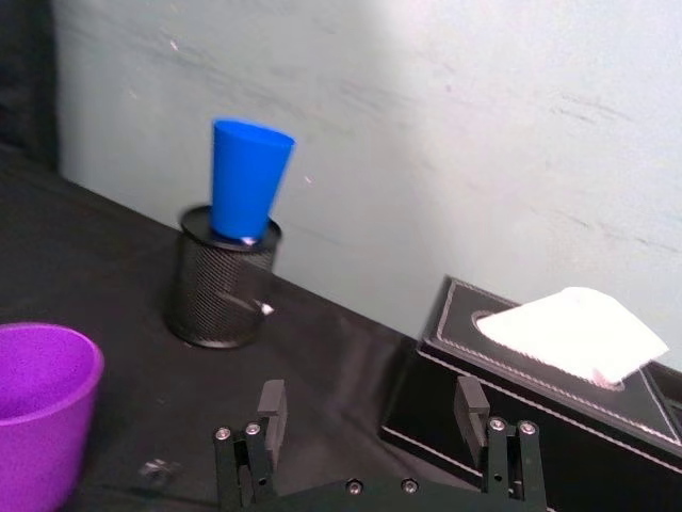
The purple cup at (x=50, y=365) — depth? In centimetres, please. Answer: 22.3 centimetres.
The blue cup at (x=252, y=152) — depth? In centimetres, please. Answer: 29.5 centimetres.
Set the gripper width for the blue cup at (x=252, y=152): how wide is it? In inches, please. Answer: 1.9 inches.
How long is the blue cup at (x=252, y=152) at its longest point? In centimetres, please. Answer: 9.4 centimetres.
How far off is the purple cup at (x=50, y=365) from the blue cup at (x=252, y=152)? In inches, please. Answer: 7.0 inches.
